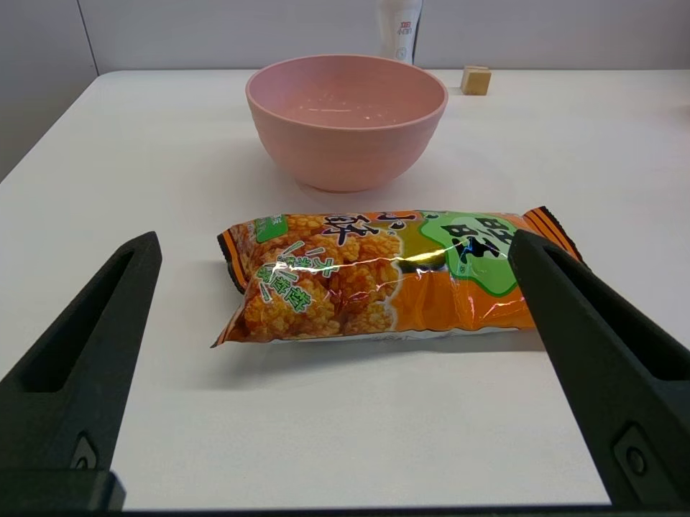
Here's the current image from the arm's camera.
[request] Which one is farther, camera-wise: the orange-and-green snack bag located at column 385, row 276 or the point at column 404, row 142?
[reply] The point at column 404, row 142
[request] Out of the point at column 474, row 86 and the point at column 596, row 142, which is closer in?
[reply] The point at column 596, row 142
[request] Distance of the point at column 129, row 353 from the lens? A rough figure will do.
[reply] Approximately 91 millimetres
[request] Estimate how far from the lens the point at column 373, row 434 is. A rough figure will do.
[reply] Approximately 214 millimetres
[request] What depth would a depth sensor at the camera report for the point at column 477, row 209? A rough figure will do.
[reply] Approximately 364 millimetres
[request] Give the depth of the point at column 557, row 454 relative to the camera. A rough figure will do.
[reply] Approximately 213 millimetres
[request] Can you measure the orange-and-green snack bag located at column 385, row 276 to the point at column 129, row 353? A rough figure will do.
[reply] Approximately 157 millimetres
